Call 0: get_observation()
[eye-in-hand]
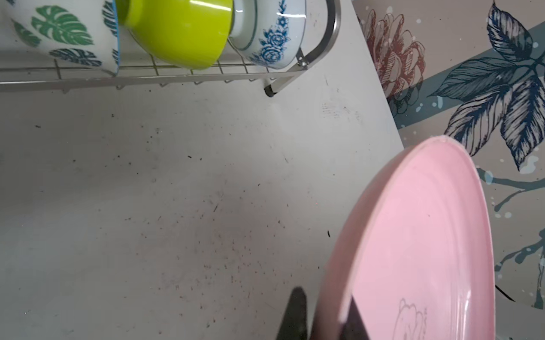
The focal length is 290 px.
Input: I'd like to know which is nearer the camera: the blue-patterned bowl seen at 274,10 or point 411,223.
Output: Point 411,223.
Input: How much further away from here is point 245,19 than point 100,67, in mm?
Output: 65 mm.
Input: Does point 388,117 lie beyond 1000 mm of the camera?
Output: No.
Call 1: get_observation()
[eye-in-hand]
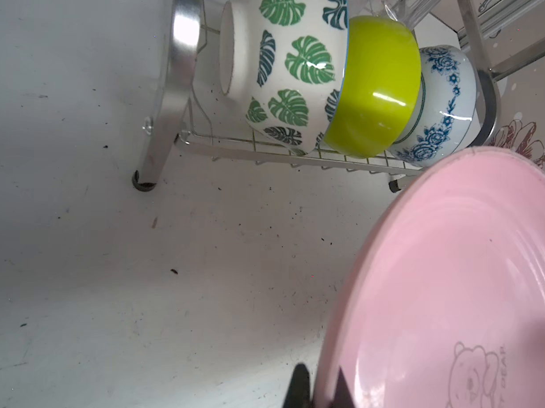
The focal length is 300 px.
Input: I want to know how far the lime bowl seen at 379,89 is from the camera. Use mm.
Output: 211 mm.
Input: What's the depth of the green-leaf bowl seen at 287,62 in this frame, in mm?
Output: 170 mm.
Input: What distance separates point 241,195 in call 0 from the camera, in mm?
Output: 351 mm.
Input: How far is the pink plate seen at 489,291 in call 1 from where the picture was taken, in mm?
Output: 134 mm.
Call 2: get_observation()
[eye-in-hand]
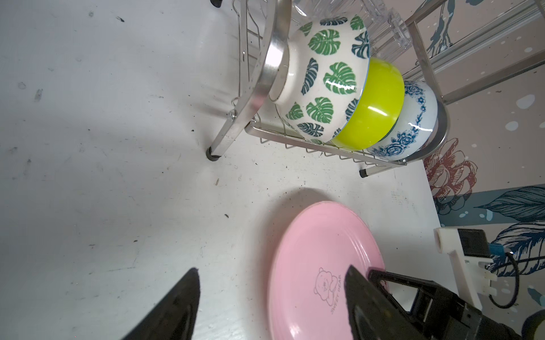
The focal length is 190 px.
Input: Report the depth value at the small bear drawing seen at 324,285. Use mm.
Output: 256 mm.
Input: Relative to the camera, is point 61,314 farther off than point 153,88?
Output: No.
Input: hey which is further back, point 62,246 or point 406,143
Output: Point 406,143.
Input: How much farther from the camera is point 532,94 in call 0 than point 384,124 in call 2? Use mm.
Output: 278 mm.
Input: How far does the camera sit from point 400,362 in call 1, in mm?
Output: 109 mm.
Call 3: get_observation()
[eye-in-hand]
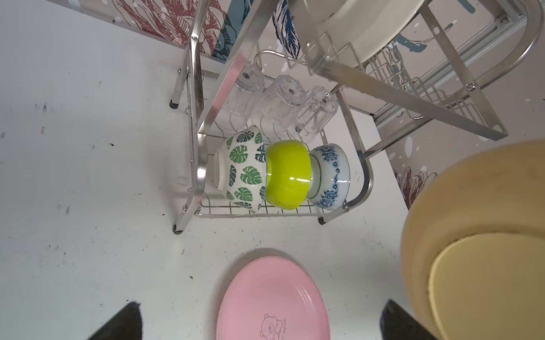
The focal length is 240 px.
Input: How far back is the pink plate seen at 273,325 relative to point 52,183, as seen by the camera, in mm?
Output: 68 mm.
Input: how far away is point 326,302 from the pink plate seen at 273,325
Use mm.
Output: 126 mm.
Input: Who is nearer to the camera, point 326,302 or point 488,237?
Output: Point 488,237.
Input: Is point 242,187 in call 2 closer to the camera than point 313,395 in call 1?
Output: No.
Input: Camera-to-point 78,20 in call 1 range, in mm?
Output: 251 mm.
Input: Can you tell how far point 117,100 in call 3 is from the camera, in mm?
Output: 406 mm.
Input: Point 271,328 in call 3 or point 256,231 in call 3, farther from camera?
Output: Point 256,231 in call 3.
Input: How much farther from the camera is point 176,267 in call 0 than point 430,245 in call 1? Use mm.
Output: 176 mm.
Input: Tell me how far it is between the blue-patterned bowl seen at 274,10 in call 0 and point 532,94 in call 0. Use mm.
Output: 569 mm.
